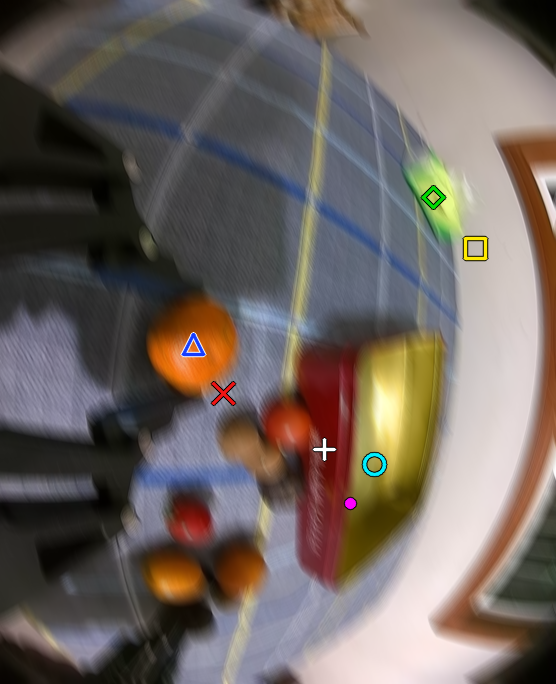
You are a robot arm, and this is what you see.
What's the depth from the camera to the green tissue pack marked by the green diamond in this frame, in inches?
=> 11.7 inches
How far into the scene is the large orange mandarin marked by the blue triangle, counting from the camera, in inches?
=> 3.9 inches
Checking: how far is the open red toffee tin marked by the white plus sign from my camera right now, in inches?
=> 6.3 inches
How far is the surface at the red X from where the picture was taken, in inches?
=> 6.0 inches
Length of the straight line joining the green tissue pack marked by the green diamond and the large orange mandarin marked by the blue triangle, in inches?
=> 16.3 inches
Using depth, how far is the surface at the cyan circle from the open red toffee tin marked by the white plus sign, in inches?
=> 5.6 inches
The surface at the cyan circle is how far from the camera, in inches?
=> 10.1 inches
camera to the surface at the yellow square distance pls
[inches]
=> 19.2 inches
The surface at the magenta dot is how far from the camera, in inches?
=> 9.3 inches
